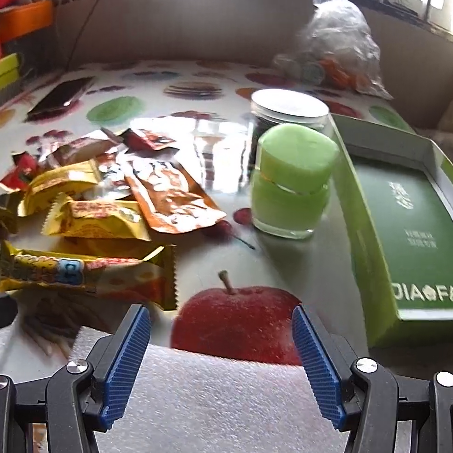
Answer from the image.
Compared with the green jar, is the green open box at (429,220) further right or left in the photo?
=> right
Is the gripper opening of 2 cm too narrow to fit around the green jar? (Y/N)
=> Y
